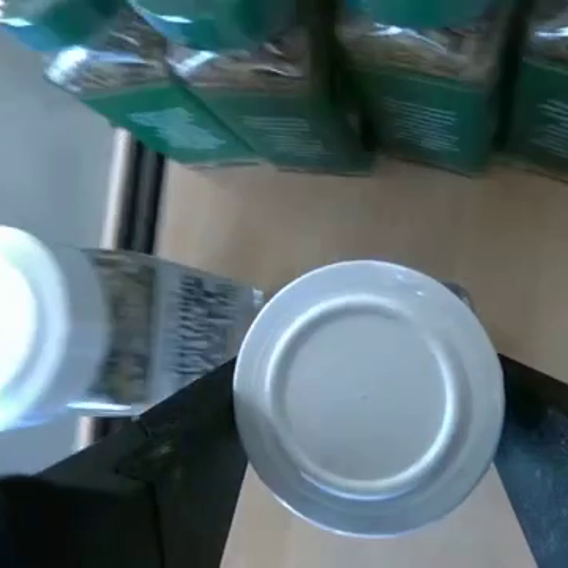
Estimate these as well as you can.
If the image's left-right axis were reversed, which side of the white lid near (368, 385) would the white-lidded jar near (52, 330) be on: left or right?
Right

Reading the picture like a line of English text, which of the white-lidded jar or the white lid would you reach last?
The white lid

